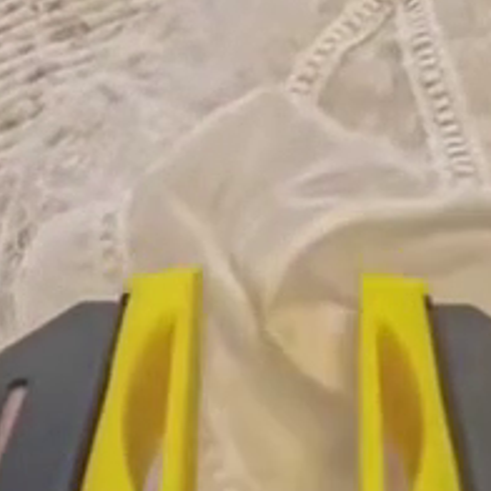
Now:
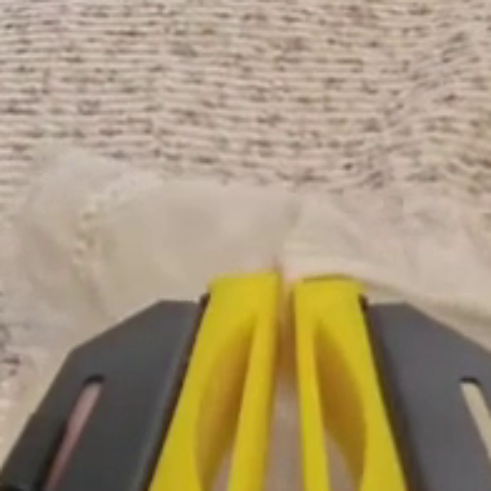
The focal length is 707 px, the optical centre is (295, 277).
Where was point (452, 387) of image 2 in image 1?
moved
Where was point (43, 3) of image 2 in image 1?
out of view
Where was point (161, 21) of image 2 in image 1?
out of view
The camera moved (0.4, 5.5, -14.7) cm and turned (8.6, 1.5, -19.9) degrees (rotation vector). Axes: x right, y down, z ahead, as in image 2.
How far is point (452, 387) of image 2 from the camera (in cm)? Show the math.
In image 1: it moved, so can't triangulate
Estimated depth ≈ 9.6 cm
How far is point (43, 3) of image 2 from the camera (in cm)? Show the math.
In image 1: out of view, so can't triangulate
Estimated depth ≈ 43.6 cm
